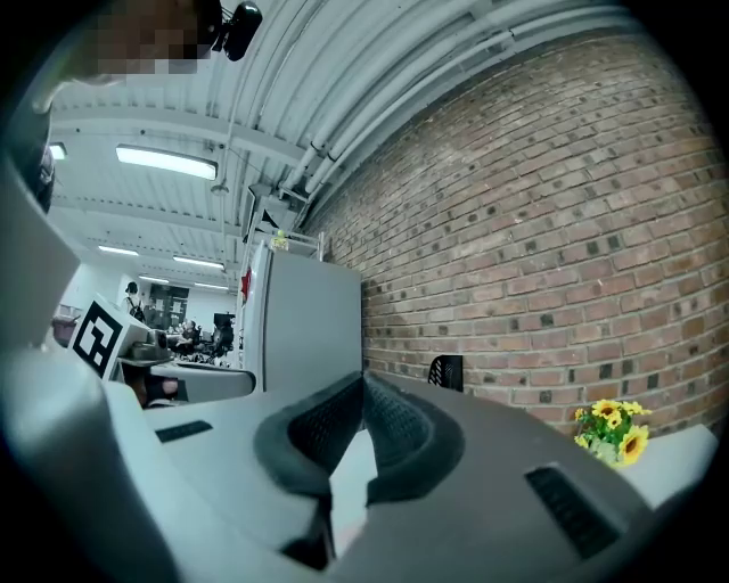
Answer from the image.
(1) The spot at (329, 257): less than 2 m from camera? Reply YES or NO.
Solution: YES.
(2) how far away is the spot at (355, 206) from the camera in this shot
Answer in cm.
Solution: Approx. 124.9 cm.
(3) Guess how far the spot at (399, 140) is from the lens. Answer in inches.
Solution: Approx. 37.6 in.
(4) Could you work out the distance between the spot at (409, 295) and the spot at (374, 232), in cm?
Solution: Approx. 48.2 cm.
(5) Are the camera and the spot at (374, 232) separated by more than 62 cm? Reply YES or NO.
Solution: YES.
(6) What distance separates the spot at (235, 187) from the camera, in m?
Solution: Approx. 1.707 m.
